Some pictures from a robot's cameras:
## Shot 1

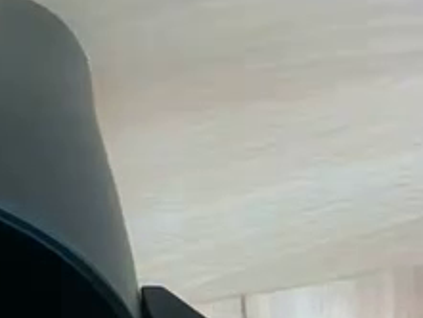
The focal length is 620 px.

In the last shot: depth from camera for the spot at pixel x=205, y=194 23.9 cm
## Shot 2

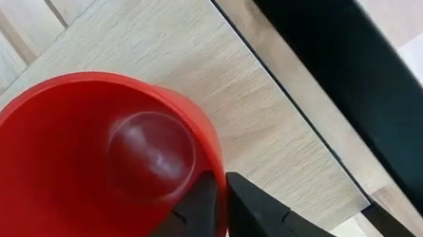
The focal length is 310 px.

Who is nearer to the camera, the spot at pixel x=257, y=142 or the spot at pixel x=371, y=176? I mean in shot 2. The spot at pixel x=257, y=142
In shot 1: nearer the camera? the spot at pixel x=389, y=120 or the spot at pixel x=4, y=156 The spot at pixel x=4, y=156
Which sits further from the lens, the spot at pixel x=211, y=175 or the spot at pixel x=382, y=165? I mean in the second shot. The spot at pixel x=382, y=165
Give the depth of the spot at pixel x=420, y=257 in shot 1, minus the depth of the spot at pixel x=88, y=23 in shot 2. 6.4 cm
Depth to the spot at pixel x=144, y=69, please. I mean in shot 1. 22.7 cm
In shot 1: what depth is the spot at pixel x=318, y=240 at 24.6 cm
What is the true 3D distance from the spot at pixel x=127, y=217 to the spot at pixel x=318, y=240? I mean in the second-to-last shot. 7.3 cm
